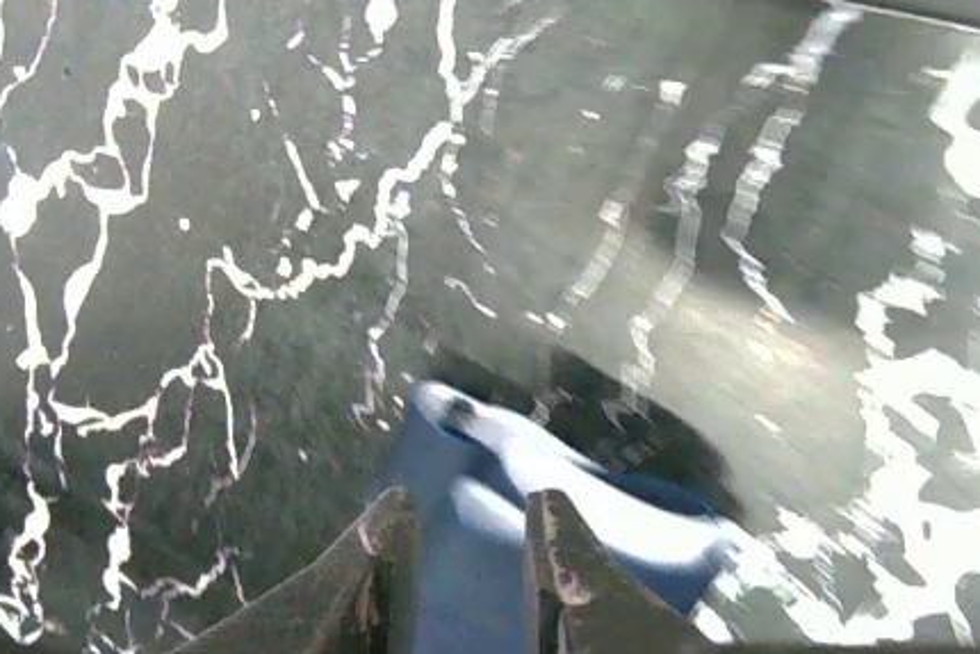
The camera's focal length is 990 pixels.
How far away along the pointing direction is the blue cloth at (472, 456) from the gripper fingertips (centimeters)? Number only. 6.4
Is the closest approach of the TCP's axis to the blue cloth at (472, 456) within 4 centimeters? No.
